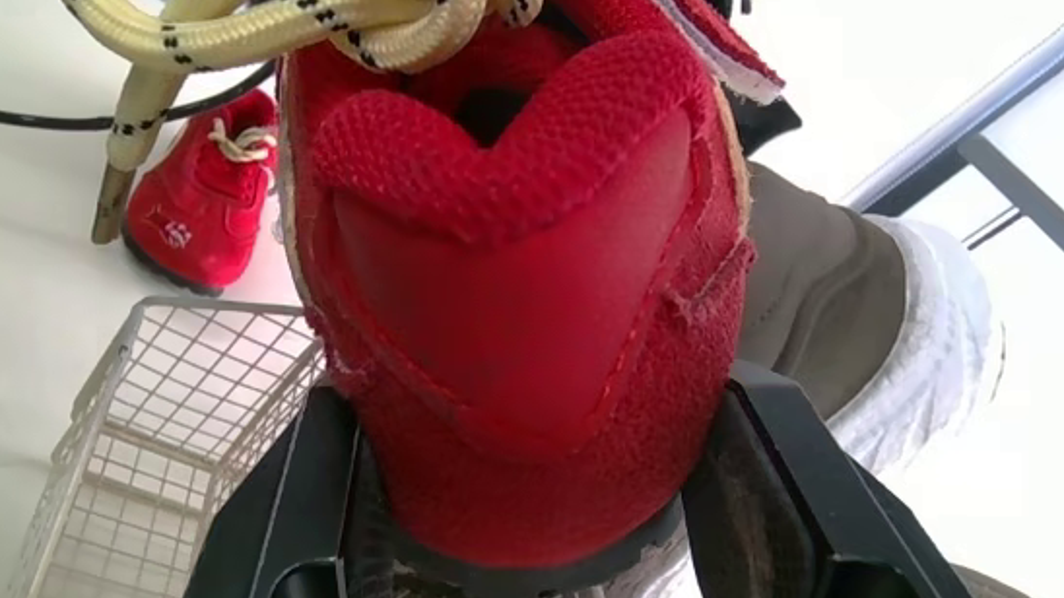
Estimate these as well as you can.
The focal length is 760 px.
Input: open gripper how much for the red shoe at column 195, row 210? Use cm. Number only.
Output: 6.3
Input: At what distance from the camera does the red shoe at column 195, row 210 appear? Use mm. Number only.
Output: 431
